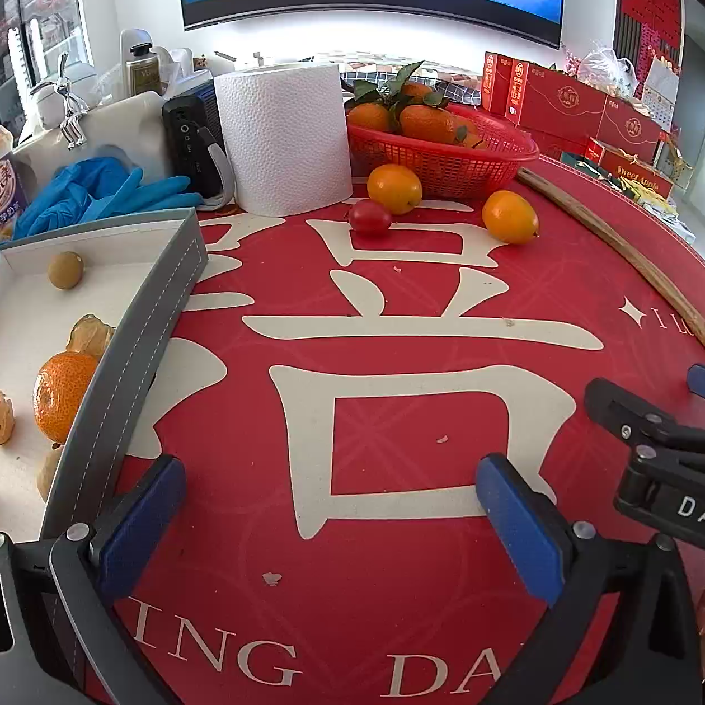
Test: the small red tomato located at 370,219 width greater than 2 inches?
No.
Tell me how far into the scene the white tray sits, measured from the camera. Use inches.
6.4 inches.
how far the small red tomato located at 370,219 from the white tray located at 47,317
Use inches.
8.3 inches.
